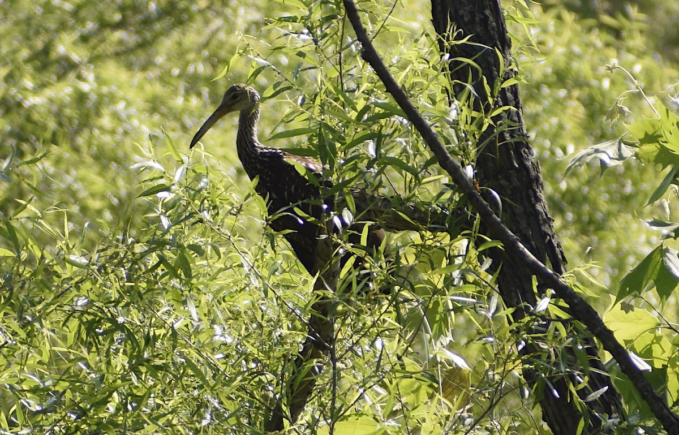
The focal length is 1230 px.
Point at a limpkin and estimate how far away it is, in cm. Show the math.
Position in the image: (279, 179)
Edge pixels: (224, 94), (318, 271)
Apparent size = √((318 - 224)² + (271 - 94)²) = 200 px
Physical size ≈ 38.0 cm
Depth = focal length · physical size / apparent size = 1230 · 38.0 / 200 = 233.7 cm
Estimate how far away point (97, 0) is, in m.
3.453
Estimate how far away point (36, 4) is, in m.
3.351
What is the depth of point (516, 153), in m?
1.789
